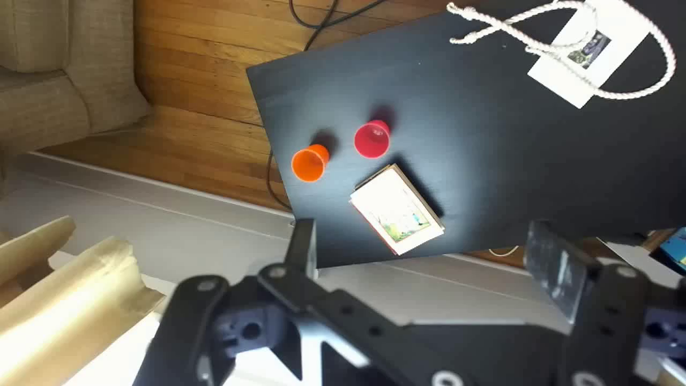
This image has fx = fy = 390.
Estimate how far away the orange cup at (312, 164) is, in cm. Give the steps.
True size ≈ 8.2 cm
Opposite edges: (304, 148), (319, 179)
Size in pixels = √((319 − 304)² + (179 − 148)²) = 34 px
Depth = focal length × true size ÷ size in pixels = 390 × 8.2 ÷ 34 = 94.1 cm
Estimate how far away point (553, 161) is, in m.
0.840
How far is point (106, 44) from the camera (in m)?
1.368
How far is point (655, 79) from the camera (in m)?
0.739
